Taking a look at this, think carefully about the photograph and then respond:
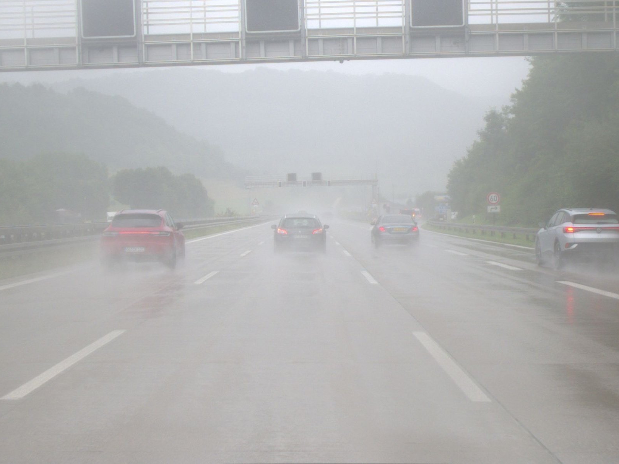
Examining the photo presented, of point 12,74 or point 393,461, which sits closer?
point 393,461

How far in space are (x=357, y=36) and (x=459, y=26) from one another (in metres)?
2.57

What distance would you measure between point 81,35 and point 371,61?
734 centimetres

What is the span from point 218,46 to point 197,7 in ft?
3.72

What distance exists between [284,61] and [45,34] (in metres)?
6.05

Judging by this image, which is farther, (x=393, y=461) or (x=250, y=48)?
(x=250, y=48)

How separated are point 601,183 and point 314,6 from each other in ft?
106

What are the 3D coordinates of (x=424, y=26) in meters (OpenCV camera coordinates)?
(2.90, -5.16, 33.49)

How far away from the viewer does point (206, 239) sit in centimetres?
3390

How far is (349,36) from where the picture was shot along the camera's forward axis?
33677 mm

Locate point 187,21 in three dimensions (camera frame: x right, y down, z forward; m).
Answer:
(-3.08, -5.31, 33.59)

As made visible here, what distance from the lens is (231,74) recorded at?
33.7 meters

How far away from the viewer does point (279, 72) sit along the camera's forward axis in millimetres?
33643

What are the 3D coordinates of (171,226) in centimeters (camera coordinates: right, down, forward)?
(-350, -15, 3378)

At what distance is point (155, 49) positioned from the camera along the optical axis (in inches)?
1329

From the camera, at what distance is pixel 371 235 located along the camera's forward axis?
33.7 m

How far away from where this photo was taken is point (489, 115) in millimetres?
33458

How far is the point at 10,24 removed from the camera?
33.1 meters

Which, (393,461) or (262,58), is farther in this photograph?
(262,58)

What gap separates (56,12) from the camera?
33.5 metres

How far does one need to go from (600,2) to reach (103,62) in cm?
1271
